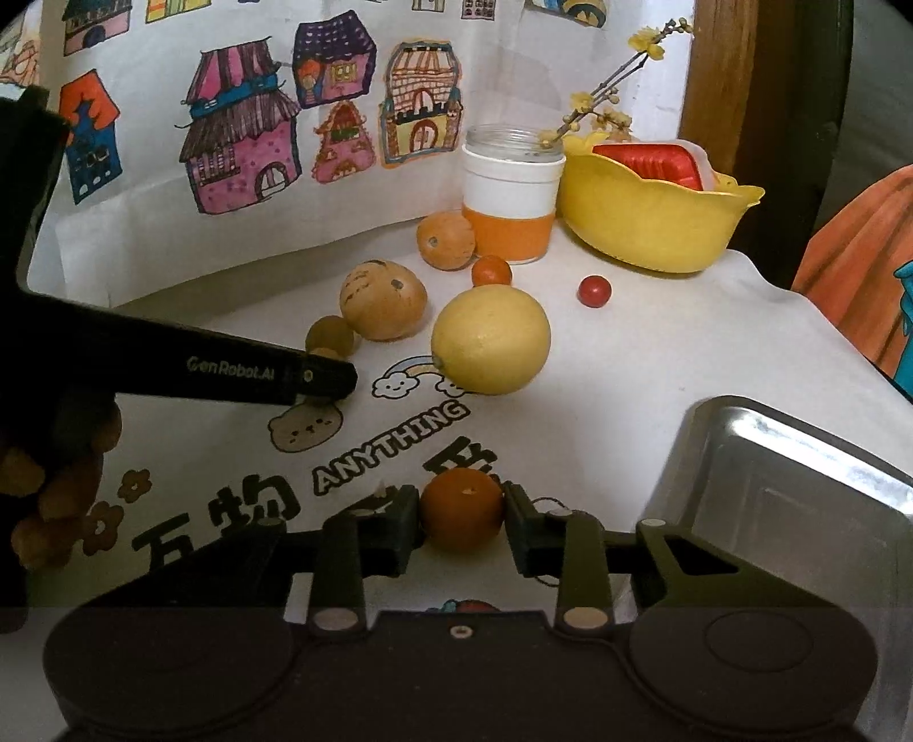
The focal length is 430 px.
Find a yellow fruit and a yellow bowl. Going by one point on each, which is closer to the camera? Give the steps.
Yellow fruit: pixel (492, 336), depth ≈ 19.8 cm
Yellow bowl: pixel (657, 225), depth ≈ 29.8 cm
Compare the depths: 19.8 < 29.8
Closer to the camera: yellow fruit
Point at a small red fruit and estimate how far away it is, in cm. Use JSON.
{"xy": [594, 292], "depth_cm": 29.4}
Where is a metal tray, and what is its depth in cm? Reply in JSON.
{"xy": [791, 498], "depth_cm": 17.5}
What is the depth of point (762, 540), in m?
0.160
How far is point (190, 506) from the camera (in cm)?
16.4
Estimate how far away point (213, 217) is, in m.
0.224
